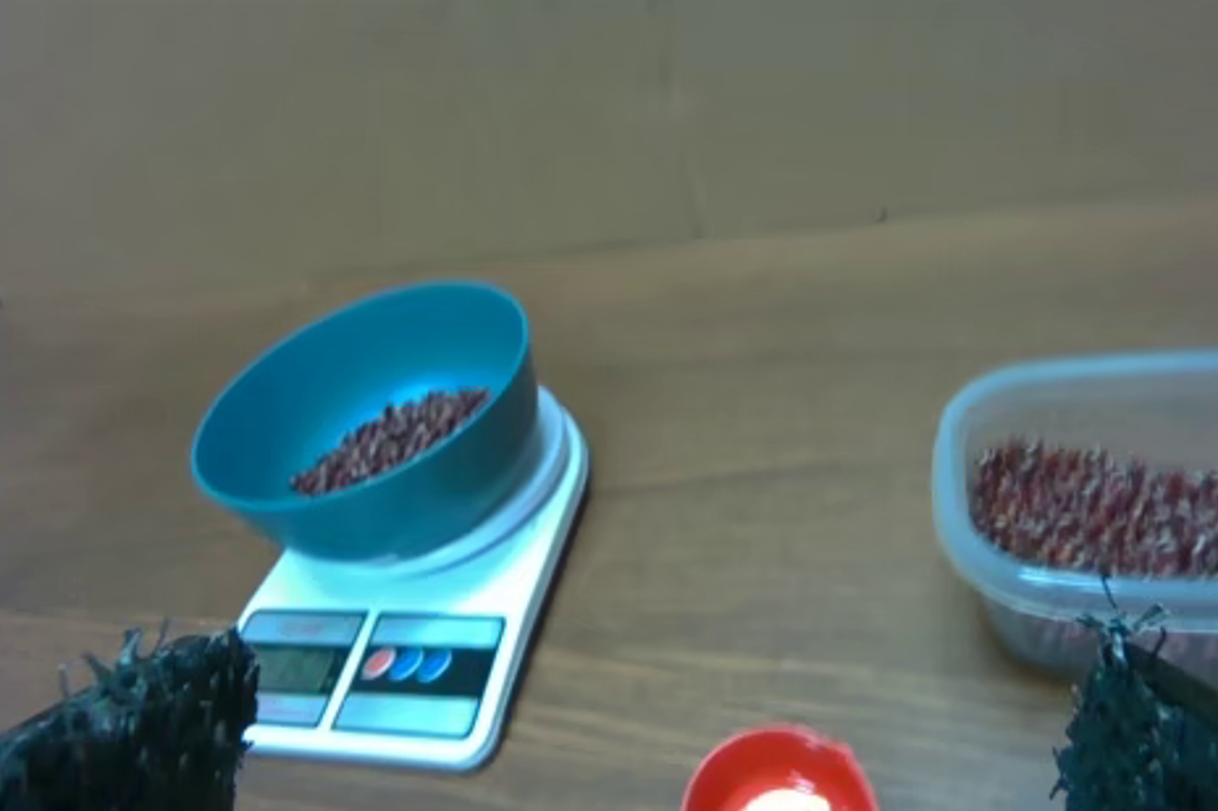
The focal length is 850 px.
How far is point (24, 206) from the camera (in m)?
0.835
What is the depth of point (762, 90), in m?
0.596
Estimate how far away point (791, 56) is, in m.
0.577
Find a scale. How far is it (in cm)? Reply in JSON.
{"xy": [392, 639], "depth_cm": 38.5}
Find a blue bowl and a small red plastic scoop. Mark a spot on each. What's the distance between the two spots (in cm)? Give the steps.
Blue bowl: pixel (431, 337), depth ≈ 48.3 cm
Small red plastic scoop: pixel (775, 793), depth ≈ 28.9 cm
Difference across the image ≈ 23.7 cm
Depth difference = 48.3 - 28.9 = 19.4 cm
Distance = √(difference across the image² + depth difference²) = √(23.7² + 19.4²) = 30.6 cm
